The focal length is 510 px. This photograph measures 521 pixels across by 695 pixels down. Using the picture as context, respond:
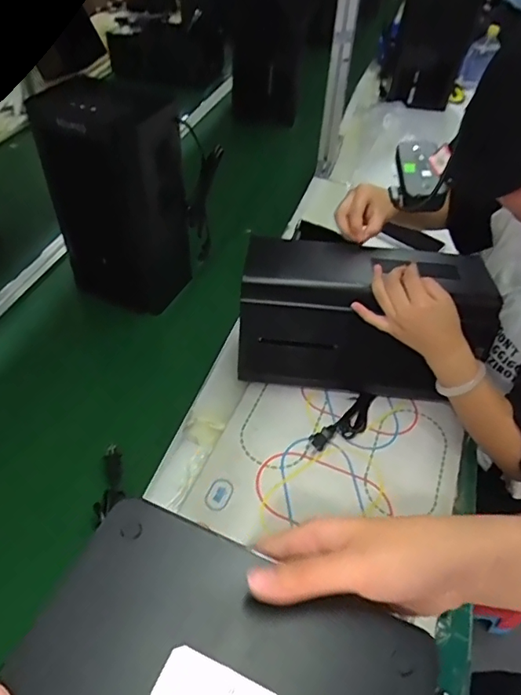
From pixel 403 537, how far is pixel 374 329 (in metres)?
0.436

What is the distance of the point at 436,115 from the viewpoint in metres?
1.481

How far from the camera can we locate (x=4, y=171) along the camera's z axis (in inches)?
55.51

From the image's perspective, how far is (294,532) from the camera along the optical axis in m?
0.296

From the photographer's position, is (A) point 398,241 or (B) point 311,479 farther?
(A) point 398,241

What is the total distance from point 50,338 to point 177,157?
0.435 meters

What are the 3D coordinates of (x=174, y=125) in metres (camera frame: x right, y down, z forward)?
(-0.136, -0.352, 0.804)

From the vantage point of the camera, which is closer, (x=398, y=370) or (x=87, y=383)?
(x=398, y=370)

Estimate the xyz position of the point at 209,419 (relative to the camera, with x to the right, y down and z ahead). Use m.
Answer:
(-0.077, 0.109, 0.769)

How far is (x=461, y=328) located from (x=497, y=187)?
0.243 metres

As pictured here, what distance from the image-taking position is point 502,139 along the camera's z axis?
64.5 cm

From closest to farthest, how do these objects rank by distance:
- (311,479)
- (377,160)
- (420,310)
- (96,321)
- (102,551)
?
(102,551) → (420,310) → (311,479) → (96,321) → (377,160)

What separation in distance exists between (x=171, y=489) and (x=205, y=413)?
0.452 feet

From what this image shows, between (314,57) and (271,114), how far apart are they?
222 mm

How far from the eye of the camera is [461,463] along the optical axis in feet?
2.457

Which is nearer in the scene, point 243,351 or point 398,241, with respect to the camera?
point 243,351

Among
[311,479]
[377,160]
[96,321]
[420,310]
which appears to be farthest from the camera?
[377,160]

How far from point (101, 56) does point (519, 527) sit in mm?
1851

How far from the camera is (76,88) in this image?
764 mm

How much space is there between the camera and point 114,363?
1.015m

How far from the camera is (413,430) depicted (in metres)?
0.759

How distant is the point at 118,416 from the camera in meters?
1.037

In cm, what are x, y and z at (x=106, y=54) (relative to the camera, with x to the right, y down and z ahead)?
(-50.3, -95.6, 165.6)
